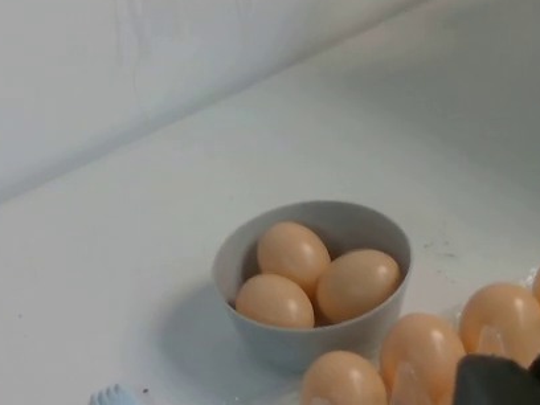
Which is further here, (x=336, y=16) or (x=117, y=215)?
(x=336, y=16)

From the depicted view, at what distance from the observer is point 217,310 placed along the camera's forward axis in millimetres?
555

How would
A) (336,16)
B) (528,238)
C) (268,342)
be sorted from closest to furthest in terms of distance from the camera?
(268,342), (528,238), (336,16)

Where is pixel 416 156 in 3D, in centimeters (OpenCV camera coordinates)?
(12.0, -3.7, 67.4)

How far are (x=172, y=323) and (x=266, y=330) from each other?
0.353 feet

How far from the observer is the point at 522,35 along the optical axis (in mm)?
820

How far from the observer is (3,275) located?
2.099ft

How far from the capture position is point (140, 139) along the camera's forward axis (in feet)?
2.60

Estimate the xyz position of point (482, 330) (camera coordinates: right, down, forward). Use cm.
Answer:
(11.3, 6.8, 43.6)

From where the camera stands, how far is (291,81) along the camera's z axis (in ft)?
2.76

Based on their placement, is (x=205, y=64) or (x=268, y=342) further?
(x=205, y=64)

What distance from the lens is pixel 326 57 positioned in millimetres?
874

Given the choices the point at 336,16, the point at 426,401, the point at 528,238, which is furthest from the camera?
the point at 336,16

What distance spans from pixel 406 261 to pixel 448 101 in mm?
284

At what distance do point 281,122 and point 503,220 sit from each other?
25.7 centimetres

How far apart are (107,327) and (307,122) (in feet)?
0.97

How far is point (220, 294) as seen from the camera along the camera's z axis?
0.50 metres

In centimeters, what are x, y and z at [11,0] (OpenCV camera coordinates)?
(-21.0, -16.4, 65.5)

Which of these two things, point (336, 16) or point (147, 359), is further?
point (336, 16)

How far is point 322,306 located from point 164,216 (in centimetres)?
21.4

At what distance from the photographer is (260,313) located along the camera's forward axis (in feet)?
1.57

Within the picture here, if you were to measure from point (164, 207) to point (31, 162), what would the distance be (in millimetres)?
144

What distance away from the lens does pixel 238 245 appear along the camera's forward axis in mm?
540
